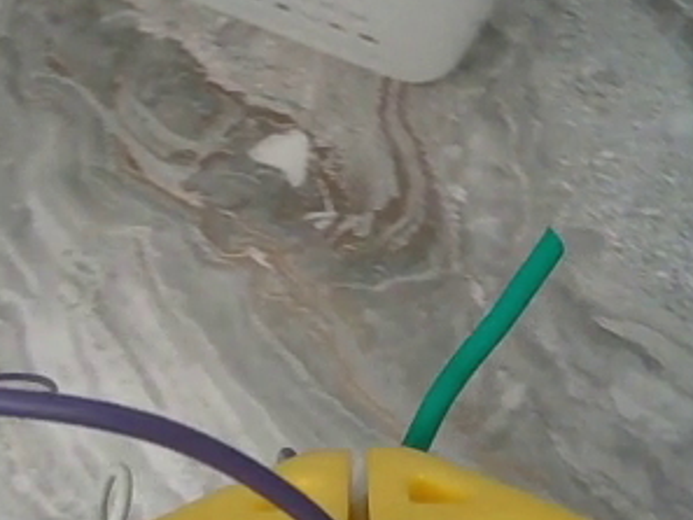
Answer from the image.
Query: Less than 70 cm between the lens and the surface at <211, 173>?
A. Yes
B. No
Result: A. Yes
Query: Tell me the distance between the camera and the surface at <136, 73>.
A. 31 cm
B. 59 cm
Result: A. 31 cm
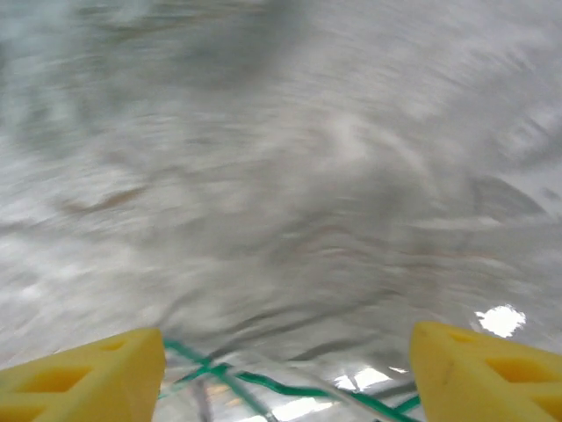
Query: Less than 6 cm between the lens and the surface at <341, 374>?
A. No
B. Yes
Result: A. No
Query: Tell me the distance between the camera and the surface at <481, 21>.
A. 23 cm
B. 10 cm
C. 5 cm
D. 2 cm
Result: B. 10 cm
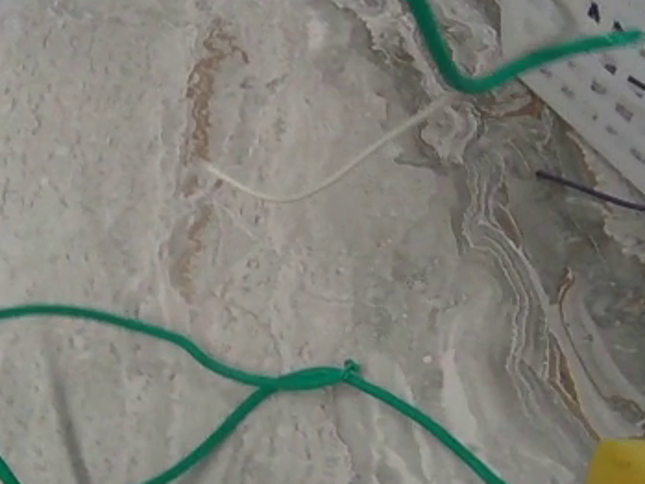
Query: Less than 13 cm between the lens and the surface at <357, 185>?
A. No
B. Yes
Result: A. No
Query: Tell me the distance between the camera and the surface at <182, 108>.
A. 16 cm
B. 10 cm
C. 26 cm
D. 6 cm
Result: C. 26 cm
